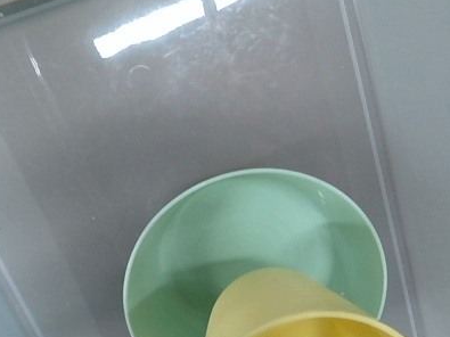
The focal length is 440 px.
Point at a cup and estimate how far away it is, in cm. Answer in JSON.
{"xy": [242, 222], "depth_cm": 23.4}
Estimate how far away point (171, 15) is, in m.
0.202
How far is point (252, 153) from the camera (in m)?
0.225
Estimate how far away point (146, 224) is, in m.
0.232
